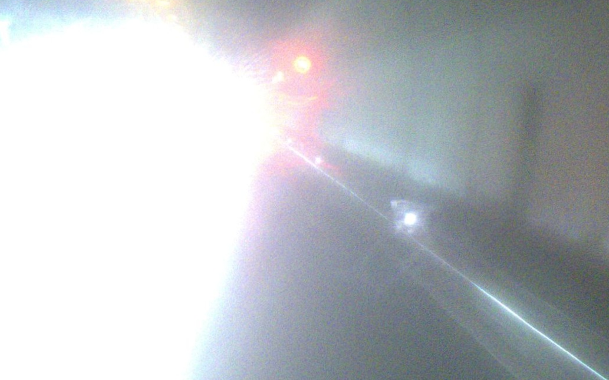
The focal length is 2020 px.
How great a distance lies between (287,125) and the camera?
32706 mm

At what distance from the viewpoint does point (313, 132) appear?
32609 millimetres

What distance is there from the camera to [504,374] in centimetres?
1189

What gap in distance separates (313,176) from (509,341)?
19808 millimetres

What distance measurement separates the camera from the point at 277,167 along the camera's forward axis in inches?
1290

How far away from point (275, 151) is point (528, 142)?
30.5ft

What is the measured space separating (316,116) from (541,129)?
9.18m

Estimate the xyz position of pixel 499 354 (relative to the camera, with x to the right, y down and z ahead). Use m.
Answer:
(1.21, 1.02, 12.64)

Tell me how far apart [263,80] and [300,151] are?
1287 mm

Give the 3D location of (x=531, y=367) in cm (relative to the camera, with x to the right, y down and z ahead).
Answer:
(133, 103, 1192)

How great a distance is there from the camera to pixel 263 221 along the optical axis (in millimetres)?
32752

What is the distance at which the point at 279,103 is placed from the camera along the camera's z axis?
1285 inches

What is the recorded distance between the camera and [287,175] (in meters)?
32.7

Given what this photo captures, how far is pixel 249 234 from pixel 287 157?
1.40 metres

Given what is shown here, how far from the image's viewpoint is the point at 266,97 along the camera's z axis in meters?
32.6

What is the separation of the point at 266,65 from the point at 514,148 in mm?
9439

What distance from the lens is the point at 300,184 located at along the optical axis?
32697 mm

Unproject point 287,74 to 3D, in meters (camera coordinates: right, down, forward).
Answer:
(-0.28, -1.86, 32.71)
